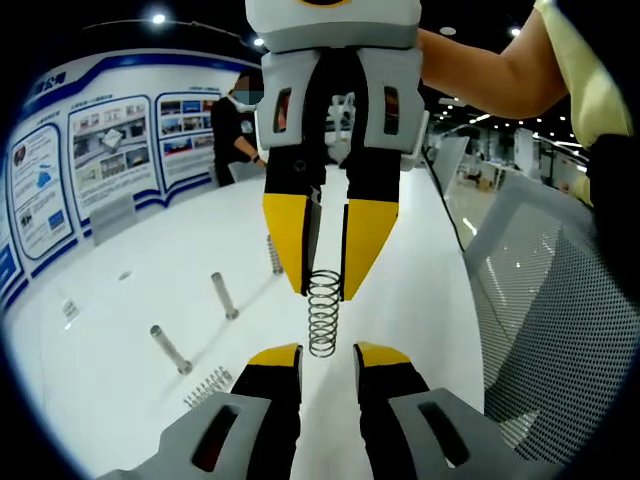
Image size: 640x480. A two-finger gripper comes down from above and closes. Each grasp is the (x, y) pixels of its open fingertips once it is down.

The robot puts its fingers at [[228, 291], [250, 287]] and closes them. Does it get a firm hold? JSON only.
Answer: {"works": false, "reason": "finger_hits_object"}

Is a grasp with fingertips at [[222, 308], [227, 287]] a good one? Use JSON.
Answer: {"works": true}

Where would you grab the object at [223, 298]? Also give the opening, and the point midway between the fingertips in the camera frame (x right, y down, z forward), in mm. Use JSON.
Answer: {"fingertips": [[214, 299], [235, 295]], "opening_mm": 26, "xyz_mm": [-109, 57, 210]}

